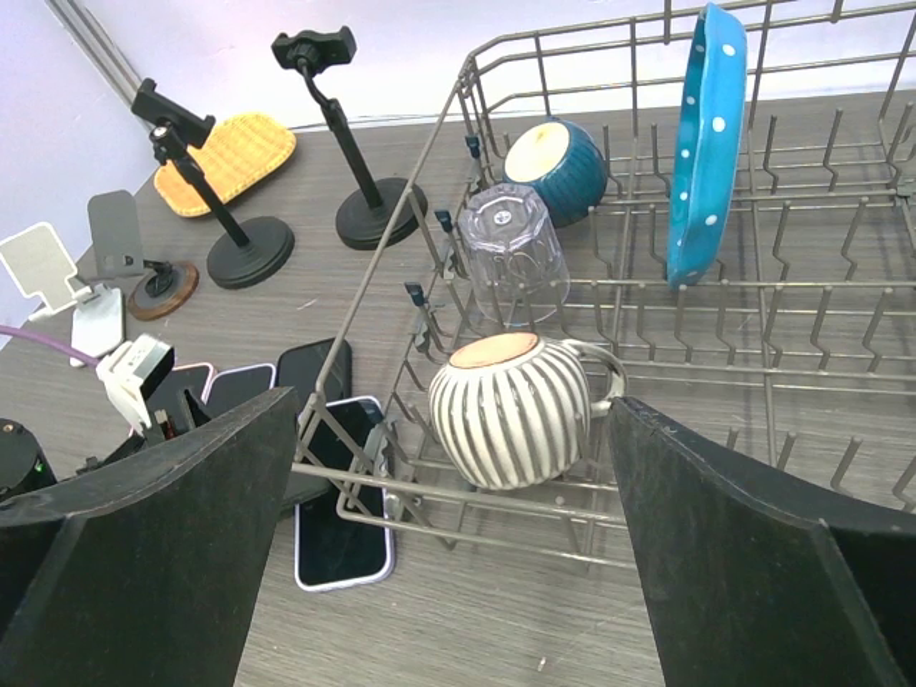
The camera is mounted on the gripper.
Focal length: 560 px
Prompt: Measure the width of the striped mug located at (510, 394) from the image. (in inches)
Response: Around 3.7in across.

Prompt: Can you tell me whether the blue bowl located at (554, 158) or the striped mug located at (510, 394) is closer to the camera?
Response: The striped mug is closer to the camera.

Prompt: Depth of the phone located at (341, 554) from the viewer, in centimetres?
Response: It's 41.4cm away.

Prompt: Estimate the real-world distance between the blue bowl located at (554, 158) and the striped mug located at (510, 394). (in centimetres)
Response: roughly 23.3cm

